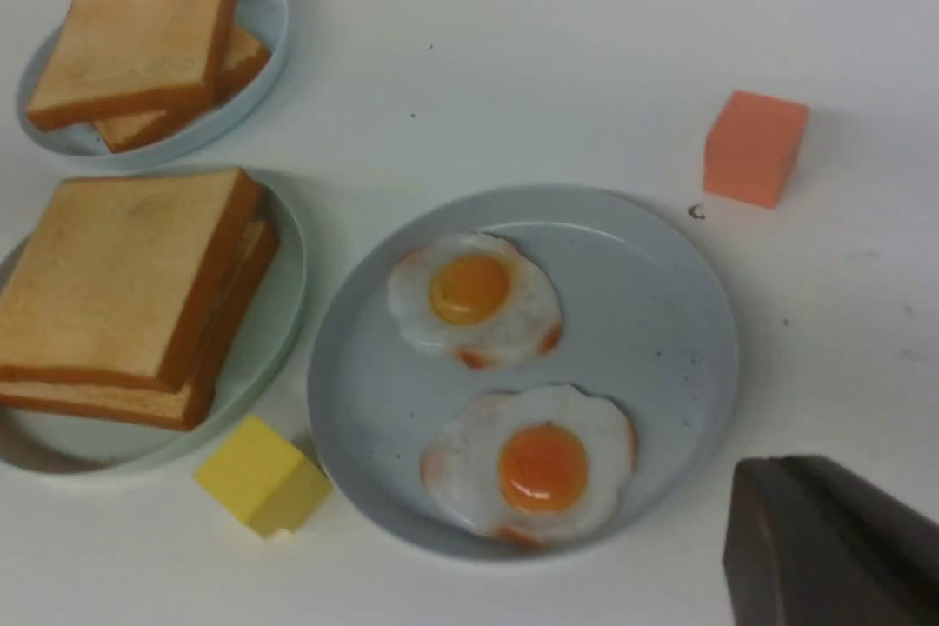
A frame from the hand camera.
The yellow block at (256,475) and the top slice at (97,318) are 11.8 cm apart.
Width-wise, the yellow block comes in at 4.7 cm.
